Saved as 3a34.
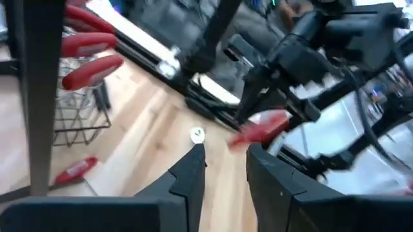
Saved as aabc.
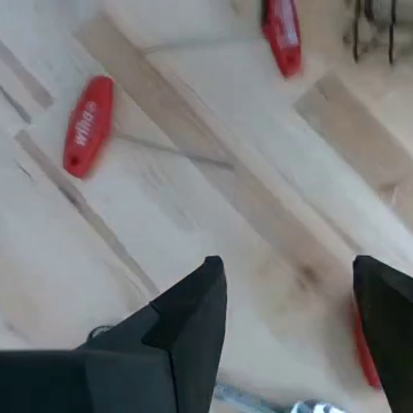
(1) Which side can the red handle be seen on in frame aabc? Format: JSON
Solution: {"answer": "left"}
